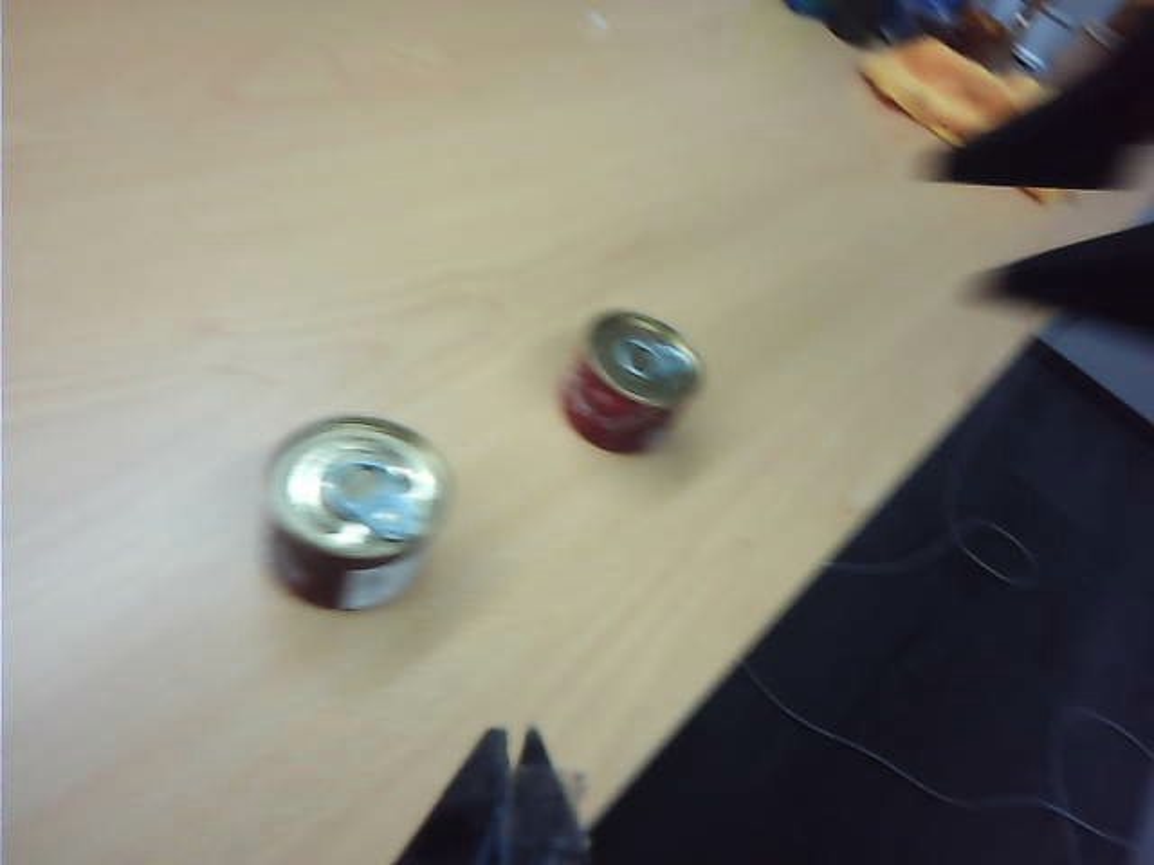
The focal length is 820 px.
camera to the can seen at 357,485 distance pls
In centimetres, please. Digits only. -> 26.1
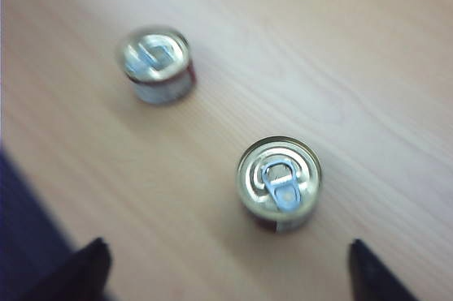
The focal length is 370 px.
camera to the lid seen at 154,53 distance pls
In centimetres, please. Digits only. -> 28.7
